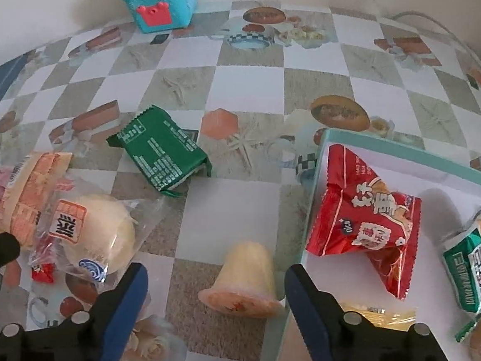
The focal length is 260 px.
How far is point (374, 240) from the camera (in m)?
0.11
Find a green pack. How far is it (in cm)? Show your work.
Position in the image: (162, 150)
Edges: (142, 172), (184, 132)
Size in the image = √((184 − 142)² + (172 − 132)²) = 58 px
Real size ≈ 4.0 cm
Distance = focal length × real size / size in the image = 260 × 4.0 / 58 = 17.9 cm
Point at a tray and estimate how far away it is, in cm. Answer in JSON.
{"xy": [407, 175], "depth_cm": 15.7}
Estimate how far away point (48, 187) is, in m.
0.19
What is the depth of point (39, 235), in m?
0.17
